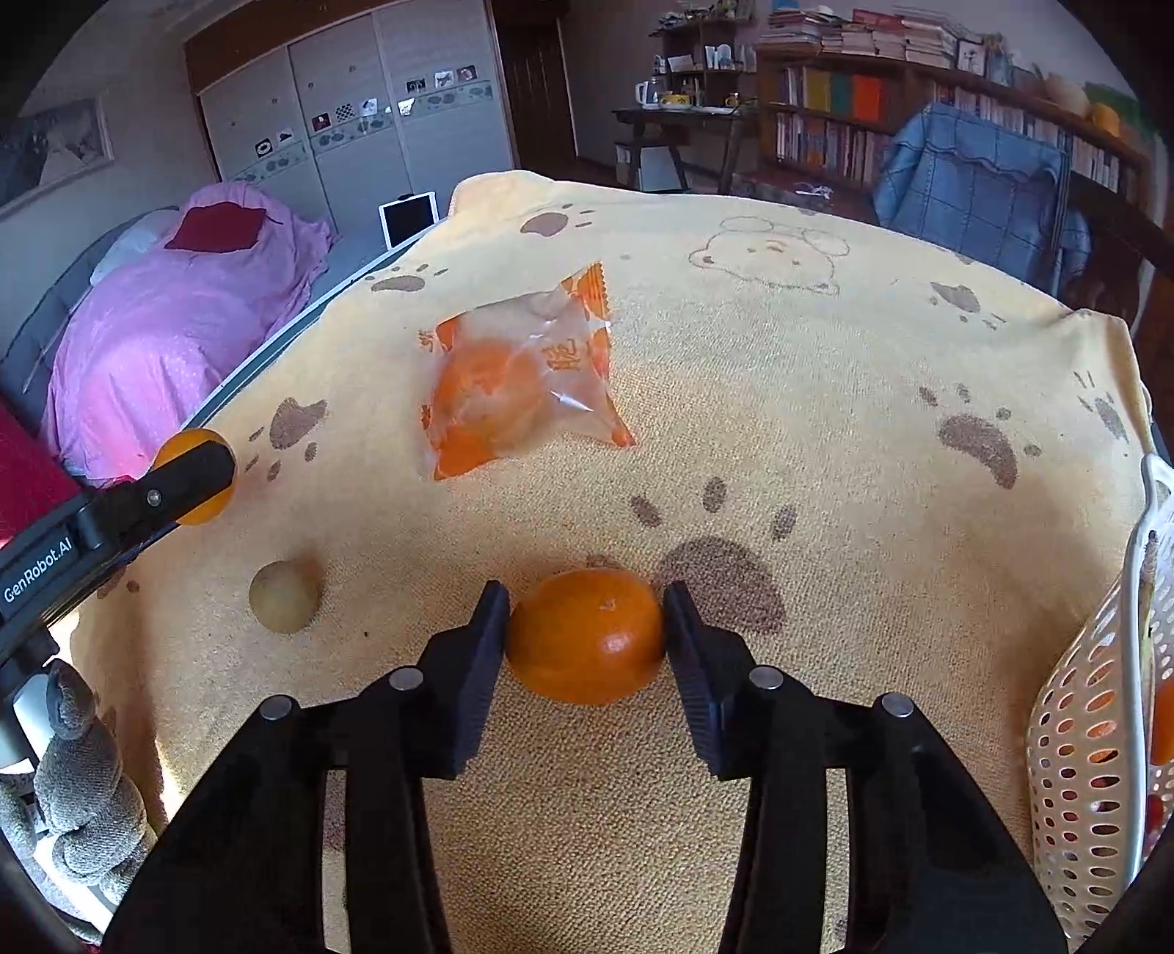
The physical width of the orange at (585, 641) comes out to 4 cm.
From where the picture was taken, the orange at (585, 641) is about 10 cm away.
